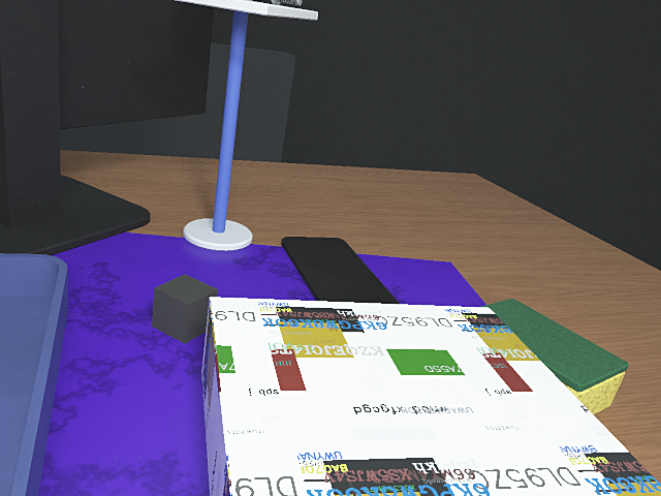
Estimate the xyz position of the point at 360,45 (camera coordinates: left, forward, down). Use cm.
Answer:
(-13.2, 250.5, -89.1)

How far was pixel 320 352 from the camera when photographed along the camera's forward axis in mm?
315

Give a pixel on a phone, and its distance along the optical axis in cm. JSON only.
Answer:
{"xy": [335, 271], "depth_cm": 54.0}

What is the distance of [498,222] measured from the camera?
802 millimetres

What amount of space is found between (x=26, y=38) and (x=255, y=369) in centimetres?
35.9

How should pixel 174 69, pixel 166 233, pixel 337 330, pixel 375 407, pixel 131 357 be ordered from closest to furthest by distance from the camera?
pixel 375 407, pixel 337 330, pixel 131 357, pixel 166 233, pixel 174 69

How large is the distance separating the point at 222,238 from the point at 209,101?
55.40 inches

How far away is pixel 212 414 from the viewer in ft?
0.965

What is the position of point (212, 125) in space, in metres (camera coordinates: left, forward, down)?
(0.402, 1.893, -0.416)

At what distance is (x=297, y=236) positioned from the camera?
2.060 feet

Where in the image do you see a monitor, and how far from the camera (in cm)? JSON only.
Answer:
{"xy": [16, 104], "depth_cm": 46.4}

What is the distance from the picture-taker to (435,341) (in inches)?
13.79

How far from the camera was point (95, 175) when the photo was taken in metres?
0.698

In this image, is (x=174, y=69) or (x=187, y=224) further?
(x=174, y=69)

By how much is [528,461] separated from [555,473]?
1.2 cm

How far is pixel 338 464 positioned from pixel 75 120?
0.463 meters

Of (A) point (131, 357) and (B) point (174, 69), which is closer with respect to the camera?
(A) point (131, 357)

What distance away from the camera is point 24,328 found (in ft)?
1.235

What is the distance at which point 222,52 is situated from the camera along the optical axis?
1.806 meters

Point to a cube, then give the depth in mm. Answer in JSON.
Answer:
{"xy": [182, 307], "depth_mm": 391}
